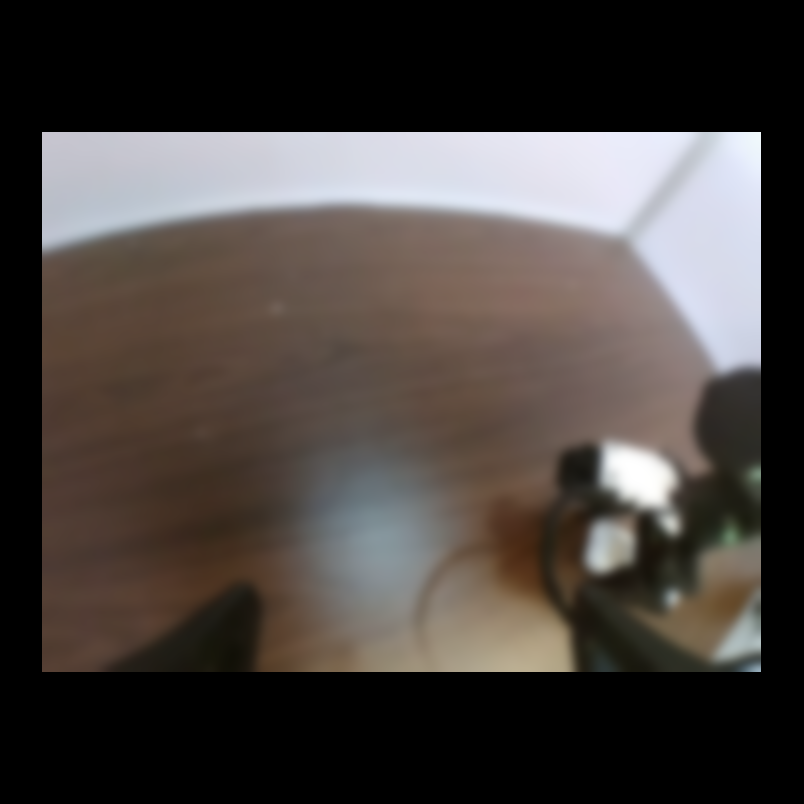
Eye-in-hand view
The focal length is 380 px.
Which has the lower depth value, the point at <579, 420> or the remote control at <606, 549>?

The remote control at <606, 549>

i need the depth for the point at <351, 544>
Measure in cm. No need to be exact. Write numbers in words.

Twenty-six centimetres

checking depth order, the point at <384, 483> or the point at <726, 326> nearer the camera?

The point at <384, 483>

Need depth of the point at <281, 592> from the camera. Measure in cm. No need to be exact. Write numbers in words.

Twenty-three centimetres

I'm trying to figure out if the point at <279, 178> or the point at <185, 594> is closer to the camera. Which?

The point at <185, 594>

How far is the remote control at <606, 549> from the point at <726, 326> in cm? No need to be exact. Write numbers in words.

Sixty-four centimetres

